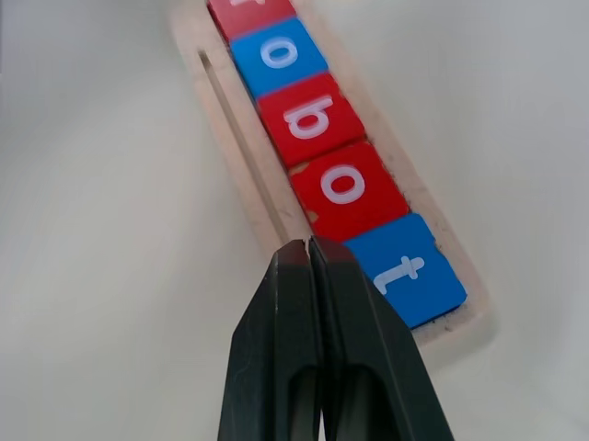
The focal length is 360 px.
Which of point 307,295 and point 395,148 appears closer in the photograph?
point 307,295

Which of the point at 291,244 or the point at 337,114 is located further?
the point at 337,114

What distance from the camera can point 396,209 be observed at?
4.41 inches

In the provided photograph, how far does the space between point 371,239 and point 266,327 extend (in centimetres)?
5.5

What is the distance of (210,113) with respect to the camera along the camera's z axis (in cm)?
13.5

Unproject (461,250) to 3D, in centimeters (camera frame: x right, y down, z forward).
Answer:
(5.6, 1.0, 11.8)

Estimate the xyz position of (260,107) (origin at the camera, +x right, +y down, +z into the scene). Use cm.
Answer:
(-1.0, -4.0, 12.7)

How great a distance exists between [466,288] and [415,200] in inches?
1.24

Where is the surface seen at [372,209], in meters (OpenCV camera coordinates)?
(0.026, -0.004, 0.112)

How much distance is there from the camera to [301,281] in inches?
2.81

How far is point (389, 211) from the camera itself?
11.2 centimetres

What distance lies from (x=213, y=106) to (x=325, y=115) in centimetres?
4.3

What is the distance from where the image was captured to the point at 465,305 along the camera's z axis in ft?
0.361

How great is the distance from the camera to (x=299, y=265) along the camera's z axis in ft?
0.249

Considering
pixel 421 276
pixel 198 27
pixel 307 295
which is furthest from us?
pixel 198 27

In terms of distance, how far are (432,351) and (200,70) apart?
0.418 ft

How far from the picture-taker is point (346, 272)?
0.074 metres

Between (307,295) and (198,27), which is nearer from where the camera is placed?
(307,295)

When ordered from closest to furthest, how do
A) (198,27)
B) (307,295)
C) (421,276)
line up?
(307,295)
(421,276)
(198,27)

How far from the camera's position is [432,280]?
0.337 feet

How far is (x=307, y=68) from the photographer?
130mm

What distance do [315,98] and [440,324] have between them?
8.3 cm
